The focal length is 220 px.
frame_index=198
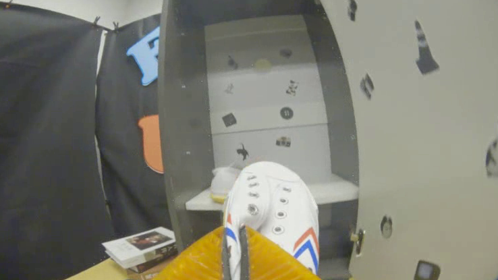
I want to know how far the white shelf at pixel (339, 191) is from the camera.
39.9 centimetres

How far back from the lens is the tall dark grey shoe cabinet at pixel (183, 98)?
49.4 centimetres

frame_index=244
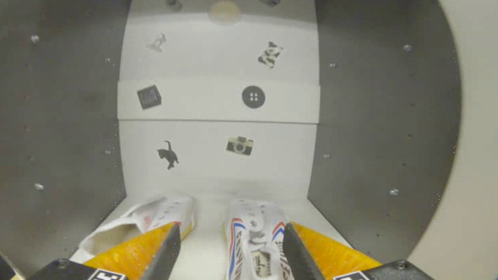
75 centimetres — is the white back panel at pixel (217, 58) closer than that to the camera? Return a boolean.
true

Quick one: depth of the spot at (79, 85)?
21.5 centimetres

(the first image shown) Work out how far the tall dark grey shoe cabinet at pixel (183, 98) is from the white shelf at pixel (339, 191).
41.2 centimetres

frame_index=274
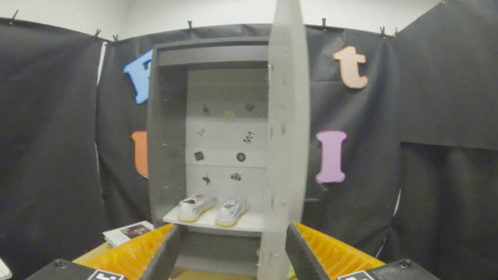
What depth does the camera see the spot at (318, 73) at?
116.7 centimetres

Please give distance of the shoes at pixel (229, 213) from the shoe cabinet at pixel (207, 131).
39.7 centimetres

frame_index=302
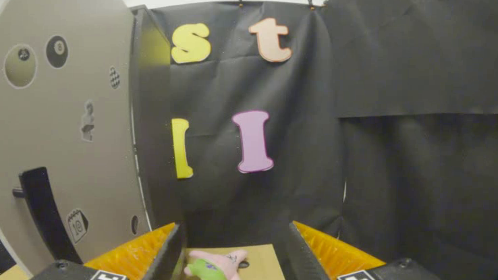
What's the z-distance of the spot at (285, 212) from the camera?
108.3 centimetres

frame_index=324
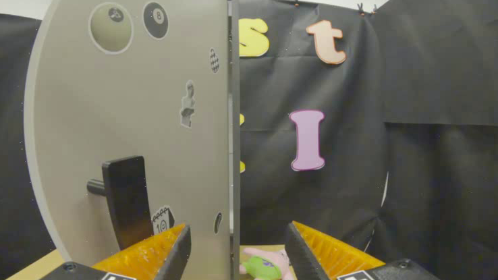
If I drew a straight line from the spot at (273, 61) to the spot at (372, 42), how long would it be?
62.0 centimetres

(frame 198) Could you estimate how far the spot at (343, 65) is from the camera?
42.2 centimetres

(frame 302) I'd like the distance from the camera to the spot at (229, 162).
104.1 centimetres

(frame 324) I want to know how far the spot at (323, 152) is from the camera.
104.2 centimetres

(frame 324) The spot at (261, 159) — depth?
104.6 centimetres

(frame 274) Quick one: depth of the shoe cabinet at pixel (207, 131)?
90.1 centimetres

